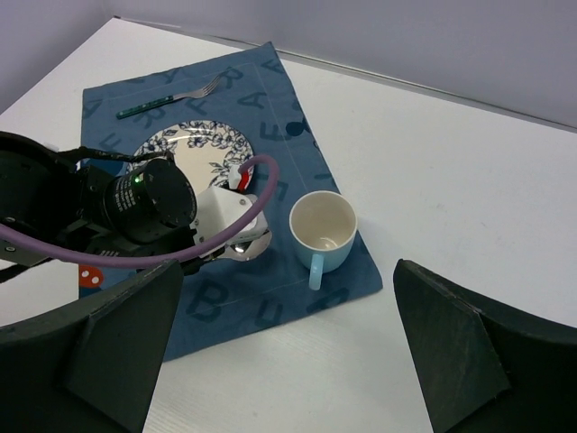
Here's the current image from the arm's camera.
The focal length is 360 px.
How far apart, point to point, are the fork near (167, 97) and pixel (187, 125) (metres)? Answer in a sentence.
The fork near (167, 97) and pixel (187, 125) sit about 0.110 metres from each other.
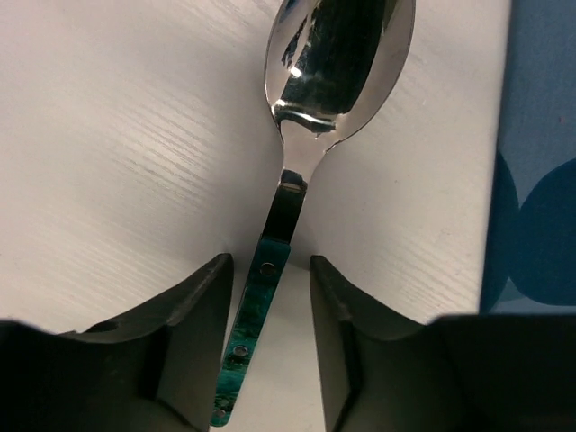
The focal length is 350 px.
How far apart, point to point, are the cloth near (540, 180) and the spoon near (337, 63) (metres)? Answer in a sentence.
The cloth near (540, 180) and the spoon near (337, 63) sit about 0.094 metres from each other.
